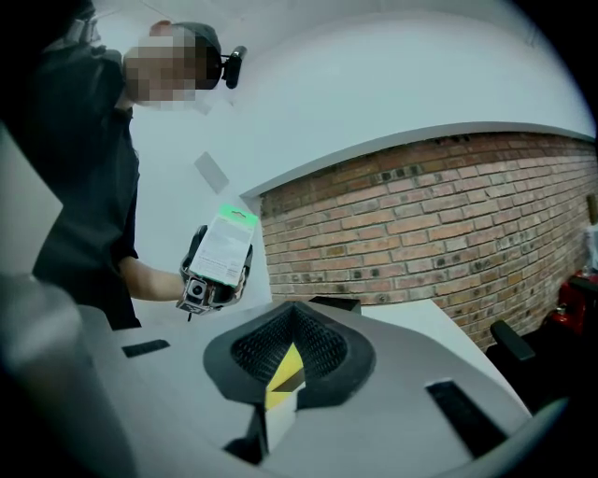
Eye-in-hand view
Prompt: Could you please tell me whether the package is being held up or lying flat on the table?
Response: It is being held up in the person's hand.

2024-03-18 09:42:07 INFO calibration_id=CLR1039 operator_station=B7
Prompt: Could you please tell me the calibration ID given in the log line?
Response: CLR1039

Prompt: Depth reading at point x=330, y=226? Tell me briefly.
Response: The estimated depth of point x=330, y=226 from the camera is 0.672 metres.

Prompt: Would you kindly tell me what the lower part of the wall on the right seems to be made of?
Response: Brick

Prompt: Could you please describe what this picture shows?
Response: A fisheye view shows a person in dark clothing and a cap, with a blurred face, holding a white and green package beside a pale surface, with a brick wall behind and a dark gripper in the foreground.

